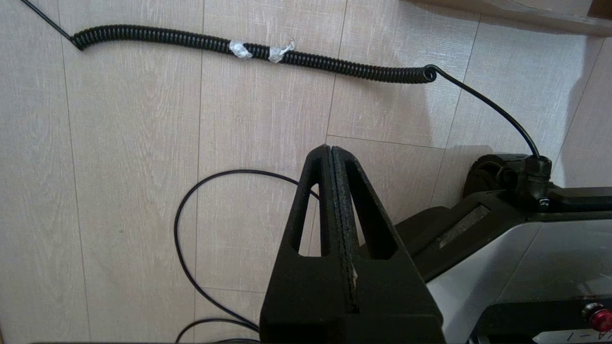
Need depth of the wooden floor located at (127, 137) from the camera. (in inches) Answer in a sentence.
In this image, the depth of the wooden floor located at (127, 137) is roughly 16.4 in.

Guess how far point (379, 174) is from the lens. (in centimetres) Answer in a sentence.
The camera is separated from point (379, 174) by 45.0 cm.

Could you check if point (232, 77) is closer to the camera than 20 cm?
No

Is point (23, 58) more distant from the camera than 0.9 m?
No

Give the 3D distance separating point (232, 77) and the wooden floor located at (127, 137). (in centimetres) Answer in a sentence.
Measured in 3D, the distance from point (232, 77) to the wooden floor located at (127, 137) is 15.6 cm.

